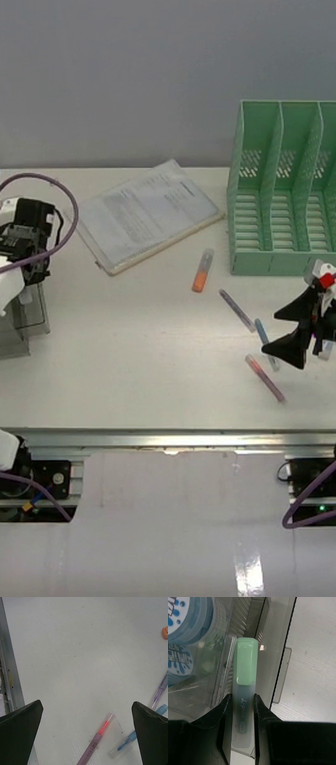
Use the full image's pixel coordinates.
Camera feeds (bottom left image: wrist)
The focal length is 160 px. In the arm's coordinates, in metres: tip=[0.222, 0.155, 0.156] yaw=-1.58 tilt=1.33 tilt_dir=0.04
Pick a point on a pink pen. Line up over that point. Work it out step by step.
Pink pen: pixel (93, 744)
Going straight down, the gripper lands at: (106, 731)
Gap right in the image ≈ -0.021 m
Gap up in the image ≈ -0.021 m
Image right, in the arm's axes = (cos(yaw), sin(yaw)) = (cos(-1.58), sin(-1.58)) = (-0.009, -1.000)
Image up, in the arm's axes = (-sin(yaw), cos(yaw)) = (1.000, -0.009)
Move = gap right × image right + gap up × image up = -0.021 × (-0.009, -1.000) + (-0.021) × (1.000, -0.009) = (-0.021, 0.021) m
Target = tip + move = (0.222, 0.155) + (-0.021, 0.021) = (0.201, 0.176) m
Length of the move = √((-0.021)² + 0.021²) = 0.030 m
Already lined up (within 0.02 m)? 0.030 ≥ 0.02, so no
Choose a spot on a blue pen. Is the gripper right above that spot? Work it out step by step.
Blue pen: pixel (132, 736)
Going straight down, the gripper lands at: (106, 731)
Gap right in the image ≈ 0.042 m
Gap up in the image ≈ -0.009 m
Image right, in the arm's axes = (cos(yaw), sin(yaw)) = (cos(-1.58), sin(-1.58)) = (-0.009, -1.000)
Image up, in the arm's axes = (-sin(yaw), cos(yaw)) = (1.000, -0.009)
Move = gap right × image right + gap up × image up = 0.042 × (-0.009, -1.000) + (-0.009) × (1.000, -0.009) = (-0.009, -0.042) m
Target = tip + move = (0.222, 0.155) + (-0.009, -0.042) = (0.213, 0.113) m
Length of the move = √((-0.009)² + (-0.042)²) = 0.043 m
Lined up (within 0.02 m)? 0.043 ≥ 0.02, so no
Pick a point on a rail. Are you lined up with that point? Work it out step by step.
Rail: pixel (2, 659)
Going straight down, the gripper lands at: (106, 731)
Gap right in the image ≈ -0.257 m
Gap up in the image ≈ 0.182 m
Image right, in the arm's axes = (cos(yaw), sin(yaw)) = (cos(-1.58), sin(-1.58)) = (-0.009, -1.000)
Image up, in the arm's axes = (-sin(yaw), cos(yaw)) = (1.000, -0.009)
Move = gap right × image right + gap up × image up = -0.257 × (-0.009, -1.000) + 0.182 × (1.000, -0.009) = (0.184, 0.255) m
Target = tip + move = (0.222, 0.155) + (0.184, 0.255) = (0.406, 0.410) m
Length of the move = √(0.184² + 0.255²) = 0.314 m
Lined up (within 0.02 m)? 0.314 ≥ 0.02, so no
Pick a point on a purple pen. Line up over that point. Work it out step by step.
Purple pen: pixel (166, 678)
Going straight down, the gripper lands at: (106, 731)
Gap right in the image ≈ 0.107 m
Gap up in the image ≈ 0.084 m
Image right, in the arm's axes = (cos(yaw), sin(yaw)) = (cos(-1.58), sin(-1.58)) = (-0.009, -1.000)
Image up, in the arm's axes = (-sin(yaw), cos(yaw)) = (1.000, -0.009)
Move = gap right × image right + gap up × image up = 0.107 × (-0.009, -1.000) + 0.084 × (1.000, -0.009) = (0.083, -0.108) m
Target = tip + move = (0.222, 0.155) + (0.083, -0.108) = (0.305, 0.047) m
Length of the move = √(0.083² + (-0.108)²) = 0.136 m
Already lined up (within 0.02 m)? 0.136 ≥ 0.02, so no
